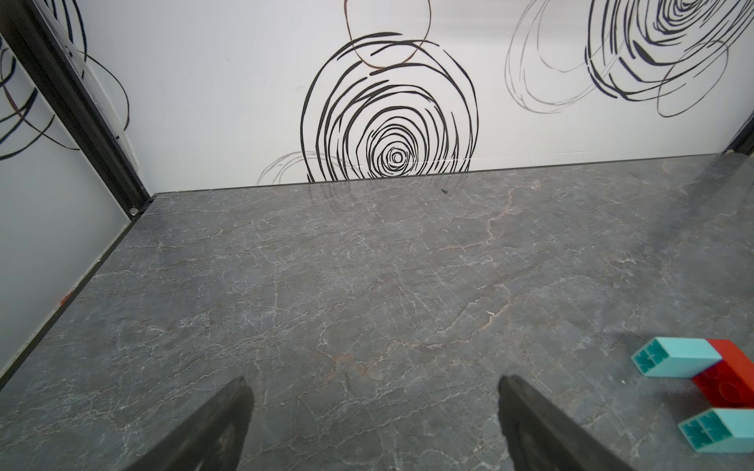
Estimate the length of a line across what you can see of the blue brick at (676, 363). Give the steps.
Physical size ≈ 3.1 cm
Opposite edges: (676, 377), (677, 338)
Apparent size = √((677 − 676)² + (377 − 338)²) = 39 px
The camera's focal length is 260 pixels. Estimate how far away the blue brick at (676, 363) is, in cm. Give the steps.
Distance = focal length × physical size / apparent size = 260 × 3.1 / 39 = 20.7 cm
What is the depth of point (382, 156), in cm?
47.8
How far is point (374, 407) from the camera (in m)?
0.199
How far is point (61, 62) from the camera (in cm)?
32.3
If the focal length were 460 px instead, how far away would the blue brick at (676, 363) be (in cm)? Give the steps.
Distance = focal length × physical size / apparent size = 460 × 3.1 / 39 = 36.6 cm
